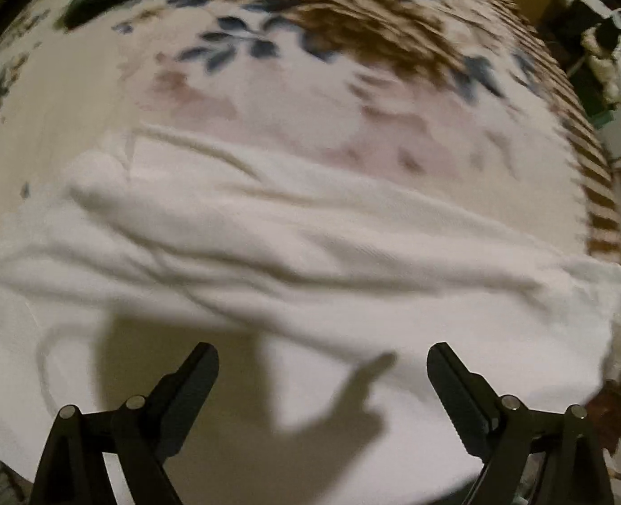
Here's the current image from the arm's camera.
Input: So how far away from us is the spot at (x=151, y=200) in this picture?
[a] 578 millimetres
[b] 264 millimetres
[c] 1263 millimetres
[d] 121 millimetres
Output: [d] 121 millimetres
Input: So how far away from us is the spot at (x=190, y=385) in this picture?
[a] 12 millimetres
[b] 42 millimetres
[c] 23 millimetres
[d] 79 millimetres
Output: [d] 79 millimetres
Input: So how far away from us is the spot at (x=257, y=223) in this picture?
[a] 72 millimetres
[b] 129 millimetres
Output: [b] 129 millimetres
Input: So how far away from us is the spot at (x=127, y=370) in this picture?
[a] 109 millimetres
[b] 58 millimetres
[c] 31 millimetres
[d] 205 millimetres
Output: [a] 109 millimetres
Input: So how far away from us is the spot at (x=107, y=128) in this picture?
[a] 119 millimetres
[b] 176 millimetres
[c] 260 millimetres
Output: [a] 119 millimetres
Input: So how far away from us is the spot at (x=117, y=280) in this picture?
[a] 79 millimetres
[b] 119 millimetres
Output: [b] 119 millimetres
